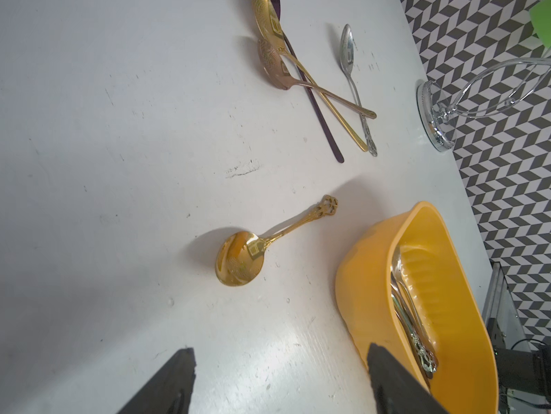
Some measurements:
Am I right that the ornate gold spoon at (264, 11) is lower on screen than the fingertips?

No.

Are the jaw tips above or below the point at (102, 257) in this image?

The jaw tips appear below the point at (102, 257) in the image.

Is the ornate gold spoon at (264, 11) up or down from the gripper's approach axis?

Shift up.

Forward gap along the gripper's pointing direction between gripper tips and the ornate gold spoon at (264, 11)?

249 mm along the approach axis.

